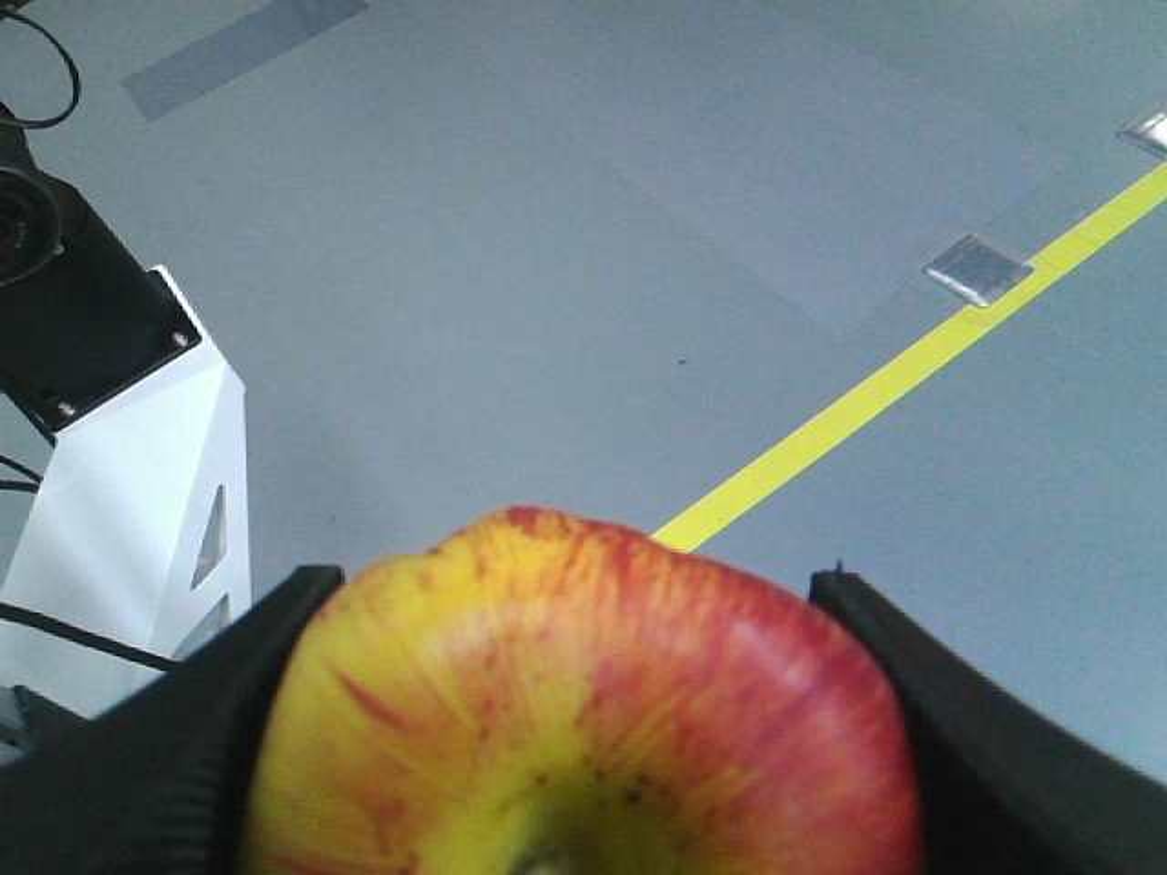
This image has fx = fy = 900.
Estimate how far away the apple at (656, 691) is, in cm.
9.1
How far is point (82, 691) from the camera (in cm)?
42.0
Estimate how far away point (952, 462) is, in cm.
123.3
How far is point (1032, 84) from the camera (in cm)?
167.4
